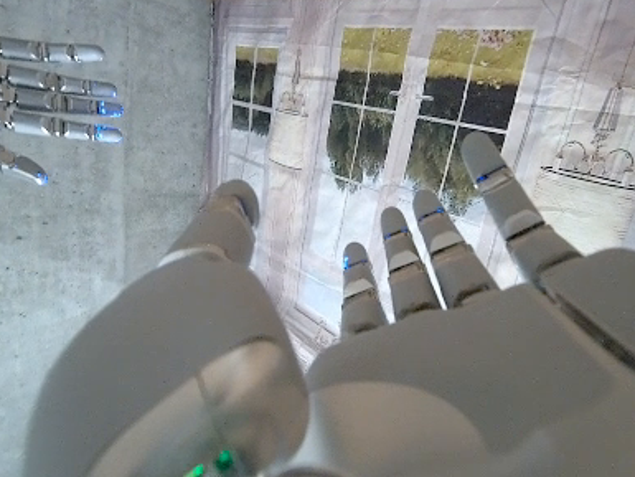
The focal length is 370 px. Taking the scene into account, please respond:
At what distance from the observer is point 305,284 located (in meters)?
0.825

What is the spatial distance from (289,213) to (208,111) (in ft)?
1.379

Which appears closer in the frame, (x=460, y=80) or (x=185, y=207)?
(x=460, y=80)

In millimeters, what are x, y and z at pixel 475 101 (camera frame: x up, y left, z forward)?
(187, -236, 522)

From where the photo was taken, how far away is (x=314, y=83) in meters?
0.747

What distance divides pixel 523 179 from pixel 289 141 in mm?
494

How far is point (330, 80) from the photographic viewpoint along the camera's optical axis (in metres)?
0.716

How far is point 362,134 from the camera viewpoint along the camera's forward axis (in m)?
0.674

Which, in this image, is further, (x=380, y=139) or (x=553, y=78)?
(x=380, y=139)

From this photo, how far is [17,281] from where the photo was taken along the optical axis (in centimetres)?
84.7

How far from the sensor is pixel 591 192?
16.94 inches

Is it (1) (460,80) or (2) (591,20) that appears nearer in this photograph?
(2) (591,20)

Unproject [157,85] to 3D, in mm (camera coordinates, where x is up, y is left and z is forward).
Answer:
(366, 408, 980)

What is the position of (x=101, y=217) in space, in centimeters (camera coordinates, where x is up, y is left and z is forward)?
(4.9, 51.8, 93.8)

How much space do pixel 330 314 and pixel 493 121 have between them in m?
0.464

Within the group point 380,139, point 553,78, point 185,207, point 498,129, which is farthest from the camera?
point 185,207

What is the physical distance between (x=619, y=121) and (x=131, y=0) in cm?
101.3

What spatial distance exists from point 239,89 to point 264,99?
10.7 centimetres

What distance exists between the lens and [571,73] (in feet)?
1.434

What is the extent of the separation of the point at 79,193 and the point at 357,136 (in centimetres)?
65.8

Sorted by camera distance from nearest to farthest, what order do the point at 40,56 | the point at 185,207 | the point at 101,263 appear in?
the point at 40,56, the point at 101,263, the point at 185,207

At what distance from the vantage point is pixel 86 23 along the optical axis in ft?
2.789

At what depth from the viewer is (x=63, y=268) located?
2.962ft
